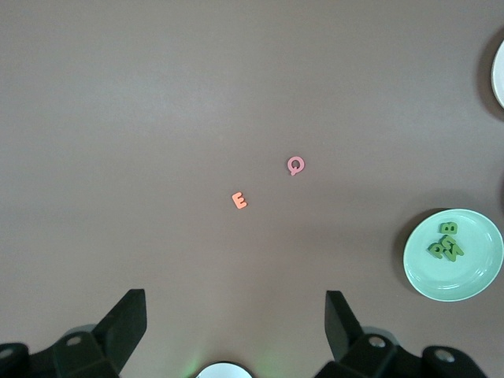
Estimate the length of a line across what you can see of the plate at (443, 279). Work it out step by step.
Real size ≈ 19.7 cm
Opposite edges: (453, 209), (453, 301)
Apparent size = 301 − 209 = 92 px
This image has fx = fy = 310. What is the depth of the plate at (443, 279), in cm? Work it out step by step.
Distance = focal length × real size / apparent size = 310 × 19.7 / 92 = 66.4 cm
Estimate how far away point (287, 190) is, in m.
0.629
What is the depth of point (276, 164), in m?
0.621
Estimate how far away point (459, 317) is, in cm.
66.5
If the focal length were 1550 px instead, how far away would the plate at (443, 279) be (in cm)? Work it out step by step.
Distance = focal length × real size / apparent size = 1550 × 19.7 / 92 = 331.9 cm
